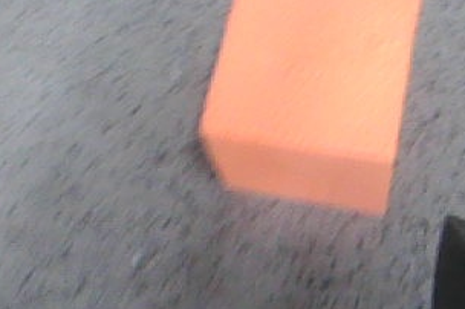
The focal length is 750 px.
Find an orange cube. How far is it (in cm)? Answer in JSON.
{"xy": [302, 120], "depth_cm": 23.0}
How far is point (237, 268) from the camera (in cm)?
27.9
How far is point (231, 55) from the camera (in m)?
0.244
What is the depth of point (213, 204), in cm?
29.1
